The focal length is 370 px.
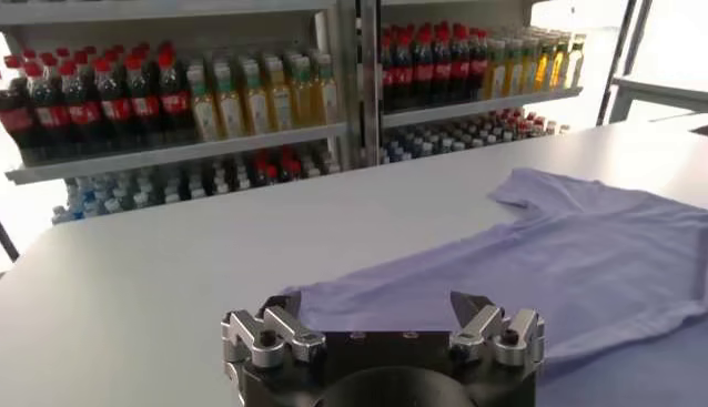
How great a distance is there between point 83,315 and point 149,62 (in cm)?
83.2

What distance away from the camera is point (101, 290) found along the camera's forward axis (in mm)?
397

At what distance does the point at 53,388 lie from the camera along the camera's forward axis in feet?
0.968

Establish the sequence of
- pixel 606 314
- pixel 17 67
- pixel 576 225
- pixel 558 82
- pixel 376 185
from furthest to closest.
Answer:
pixel 558 82, pixel 17 67, pixel 376 185, pixel 576 225, pixel 606 314

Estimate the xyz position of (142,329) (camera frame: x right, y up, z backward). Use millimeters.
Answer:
(-202, -121, -345)

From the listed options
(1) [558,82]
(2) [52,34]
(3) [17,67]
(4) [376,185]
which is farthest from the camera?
(1) [558,82]

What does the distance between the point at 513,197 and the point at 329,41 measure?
39.26 inches

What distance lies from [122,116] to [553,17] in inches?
66.72

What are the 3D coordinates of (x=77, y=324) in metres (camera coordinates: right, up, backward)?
(-0.272, -0.119, -0.354)

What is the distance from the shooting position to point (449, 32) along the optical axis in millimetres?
1257

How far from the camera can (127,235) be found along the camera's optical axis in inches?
19.12

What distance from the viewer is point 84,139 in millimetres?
941

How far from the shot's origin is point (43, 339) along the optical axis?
0.340m

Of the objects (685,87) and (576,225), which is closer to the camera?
(576,225)

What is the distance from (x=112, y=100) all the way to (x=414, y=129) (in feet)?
3.264

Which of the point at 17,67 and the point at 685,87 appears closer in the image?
the point at 17,67

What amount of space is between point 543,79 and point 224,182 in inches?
46.98

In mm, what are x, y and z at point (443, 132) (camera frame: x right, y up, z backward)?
(347, 275, -1428)

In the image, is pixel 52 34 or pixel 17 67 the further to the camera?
pixel 52 34

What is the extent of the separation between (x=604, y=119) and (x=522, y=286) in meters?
1.359

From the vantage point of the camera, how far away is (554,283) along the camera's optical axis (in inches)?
14.68

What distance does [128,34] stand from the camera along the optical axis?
1141 mm

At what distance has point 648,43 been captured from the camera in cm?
191.3
